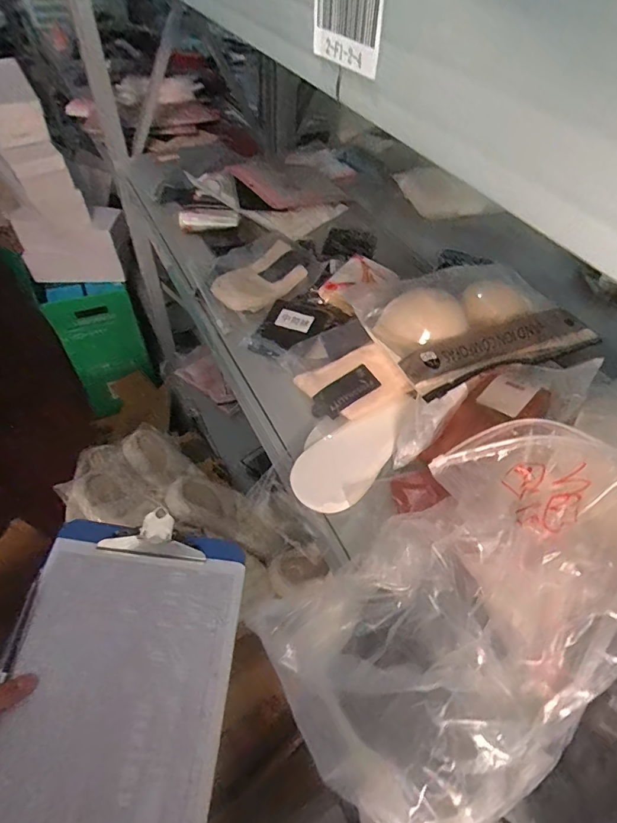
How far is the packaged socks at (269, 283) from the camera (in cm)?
68.7
